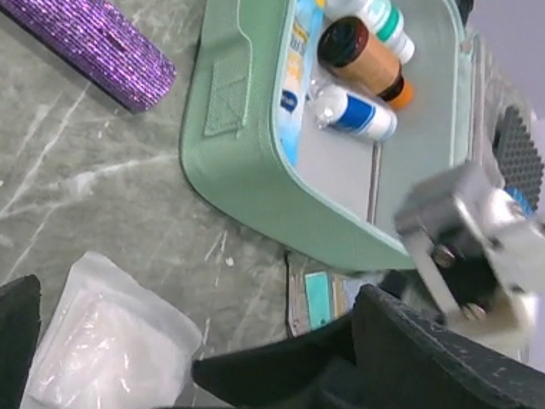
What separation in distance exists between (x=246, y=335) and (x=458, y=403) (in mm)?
310

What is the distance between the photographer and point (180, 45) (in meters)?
0.378

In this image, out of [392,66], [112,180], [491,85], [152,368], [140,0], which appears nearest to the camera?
[152,368]

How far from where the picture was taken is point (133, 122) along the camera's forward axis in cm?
33.8

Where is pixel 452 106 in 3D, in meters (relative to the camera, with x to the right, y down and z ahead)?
(0.154, -0.084, 0.501)

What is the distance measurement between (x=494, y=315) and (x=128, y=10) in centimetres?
28.3

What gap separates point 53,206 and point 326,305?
0.241 meters

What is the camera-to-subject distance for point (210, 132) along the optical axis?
1.120 ft

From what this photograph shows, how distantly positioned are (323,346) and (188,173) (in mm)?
159

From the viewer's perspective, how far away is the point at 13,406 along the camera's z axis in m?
0.122

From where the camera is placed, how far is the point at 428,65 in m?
0.534

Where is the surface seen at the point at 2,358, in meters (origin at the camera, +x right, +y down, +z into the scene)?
(-0.059, 0.034, 0.116)

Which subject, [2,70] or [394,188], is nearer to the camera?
[2,70]

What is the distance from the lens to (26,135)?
0.284m

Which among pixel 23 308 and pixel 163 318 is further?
pixel 163 318

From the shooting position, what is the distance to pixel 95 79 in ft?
1.011

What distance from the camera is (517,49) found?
2.705 ft

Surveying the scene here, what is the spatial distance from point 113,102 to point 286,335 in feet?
0.693

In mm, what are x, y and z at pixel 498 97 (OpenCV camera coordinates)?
(317, -150, 830)

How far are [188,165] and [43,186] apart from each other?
9.7cm

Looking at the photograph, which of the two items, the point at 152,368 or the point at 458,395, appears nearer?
the point at 458,395

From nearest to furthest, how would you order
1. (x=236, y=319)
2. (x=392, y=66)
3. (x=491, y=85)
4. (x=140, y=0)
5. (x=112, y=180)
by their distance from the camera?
(x=112, y=180)
(x=140, y=0)
(x=236, y=319)
(x=392, y=66)
(x=491, y=85)

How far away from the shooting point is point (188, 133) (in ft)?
1.172
